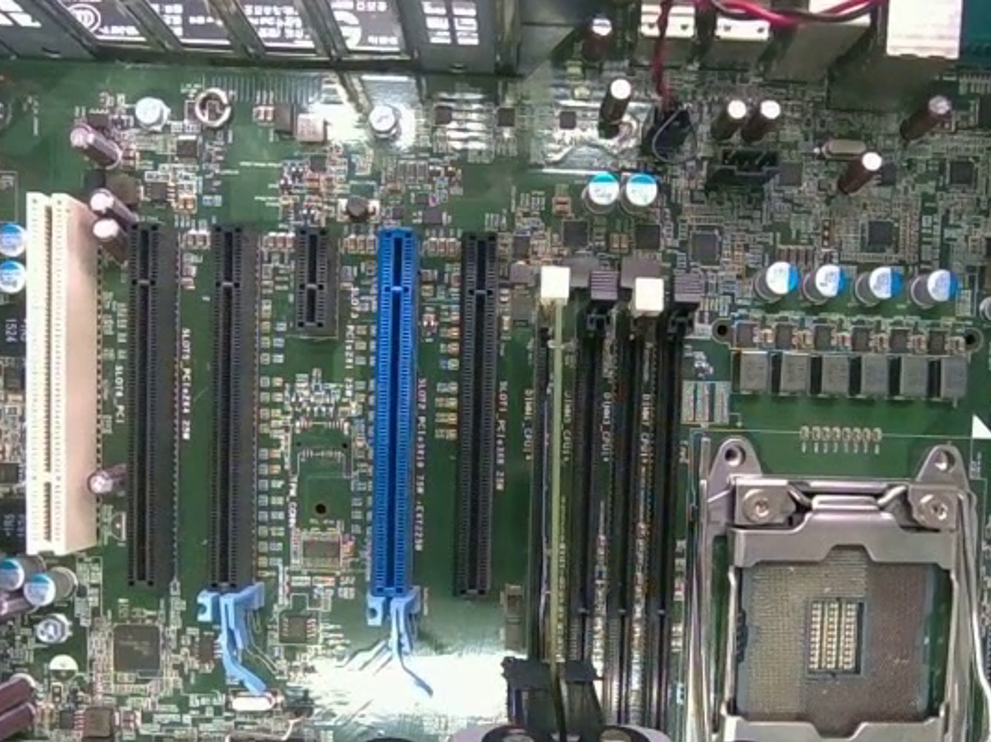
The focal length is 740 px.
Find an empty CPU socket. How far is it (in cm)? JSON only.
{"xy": [839, 614], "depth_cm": 19.3}
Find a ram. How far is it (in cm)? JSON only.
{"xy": [554, 465], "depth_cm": 18.9}
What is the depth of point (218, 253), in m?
0.181
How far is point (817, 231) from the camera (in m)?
0.191
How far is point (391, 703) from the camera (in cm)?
19.3
